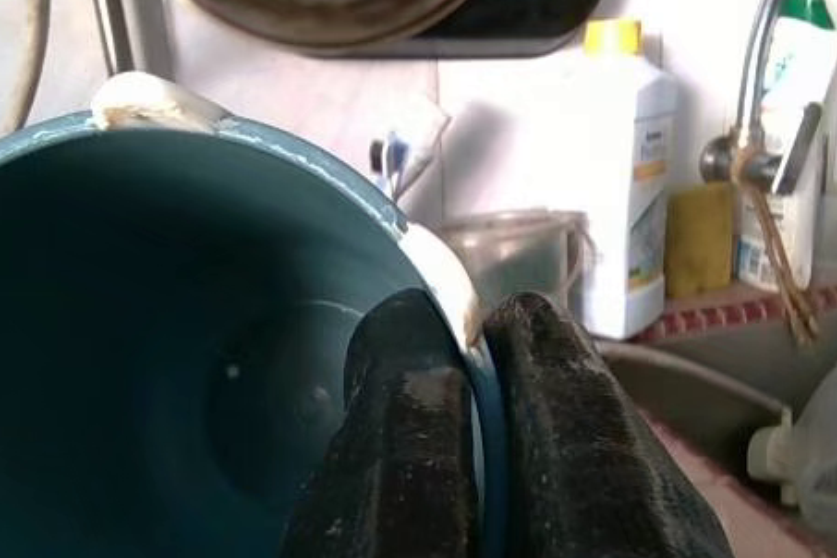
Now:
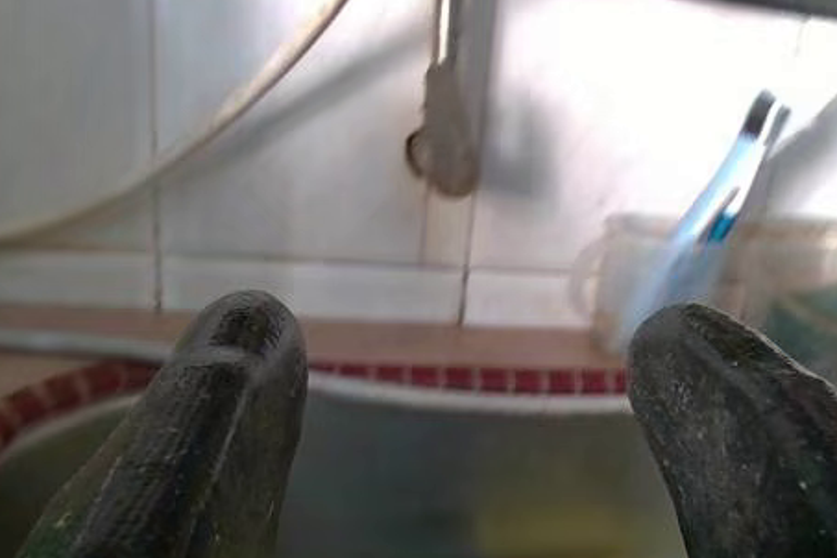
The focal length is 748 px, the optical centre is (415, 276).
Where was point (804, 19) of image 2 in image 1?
[434, 62]
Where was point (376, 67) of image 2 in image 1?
hidden
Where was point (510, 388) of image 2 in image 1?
hidden
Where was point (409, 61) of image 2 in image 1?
hidden
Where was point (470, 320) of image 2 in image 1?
hidden
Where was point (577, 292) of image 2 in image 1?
hidden
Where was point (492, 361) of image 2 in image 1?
hidden
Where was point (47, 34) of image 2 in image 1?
out of view
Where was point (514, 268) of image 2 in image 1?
hidden
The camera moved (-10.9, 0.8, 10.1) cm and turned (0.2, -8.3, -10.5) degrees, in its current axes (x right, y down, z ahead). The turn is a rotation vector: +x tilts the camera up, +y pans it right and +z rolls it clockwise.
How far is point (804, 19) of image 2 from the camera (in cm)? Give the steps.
Same point in image 1: (434, 62)
Lens distortion: small
With the camera's turn undone = (434, 62) rotated by (-0.2, 8.3, 10.5) degrees = (582, 78)
Shift in x = 582 - 804 = -222 px
Pixels from centre = 582 - 415 = 167 px
Depth = (focal length * move right - pixels from centre * move ahead) / shift = (748 * (-10.9) - 167 * 10.1) / (-222) = (-8153.2 - 1686.7) / (-222) = -9839.9 / (-222) = 44.3 cm
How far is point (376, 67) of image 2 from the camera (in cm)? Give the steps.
Same point in image 1: hidden, so can't triangulate
Depth ≈ 42.4 cm
